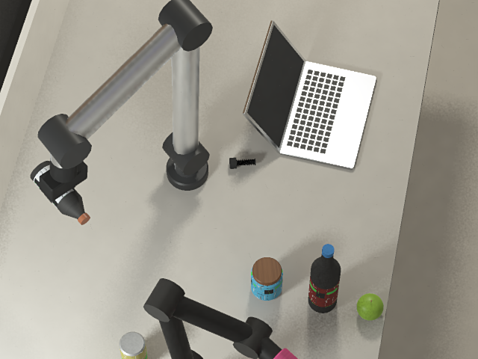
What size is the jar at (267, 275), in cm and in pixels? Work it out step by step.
Physical size ≈ 11.9 cm
Opposite edges: (267, 257), (267, 300)
Size in the image = 300 - 257 = 43 px
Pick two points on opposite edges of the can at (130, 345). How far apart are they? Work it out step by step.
Physical size ≈ 6.5 cm
Opposite edges: (119, 345), (145, 345)
Size in the image = 145 - 119 = 26 px
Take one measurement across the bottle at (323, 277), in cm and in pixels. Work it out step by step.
Physical size ≈ 7.3 cm
Opposite edges: (310, 277), (339, 279)
Size in the image = sqrt((339 - 310)^2 + (279 - 277)^2) = 29 px
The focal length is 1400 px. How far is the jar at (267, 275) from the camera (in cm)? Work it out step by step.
Distance = focal length * physical size / size in the image = 1400 * 11.9 / 43 = 387.4 cm
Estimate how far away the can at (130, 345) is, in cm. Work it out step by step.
Distance = focal length * physical size / size in the image = 1400 * 6.5 / 26 = 350.0 cm
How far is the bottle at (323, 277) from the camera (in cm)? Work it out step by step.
Distance = focal length * physical size / size in the image = 1400 * 7.3 / 29 = 352.4 cm
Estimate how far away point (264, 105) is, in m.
3.830
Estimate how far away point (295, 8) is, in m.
4.134
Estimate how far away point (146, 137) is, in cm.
392.2
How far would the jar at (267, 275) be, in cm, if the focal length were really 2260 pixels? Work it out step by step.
Distance = focal length * physical size / size in the image = 2260 * 11.9 / 43 = 625.4 cm
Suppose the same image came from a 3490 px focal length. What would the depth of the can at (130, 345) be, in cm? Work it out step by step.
Distance = focal length * physical size / size in the image = 3490 * 6.5 / 26 = 872.5 cm
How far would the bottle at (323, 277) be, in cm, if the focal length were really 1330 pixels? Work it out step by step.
Distance = focal length * physical size / size in the image = 1330 * 7.3 / 29 = 334.8 cm
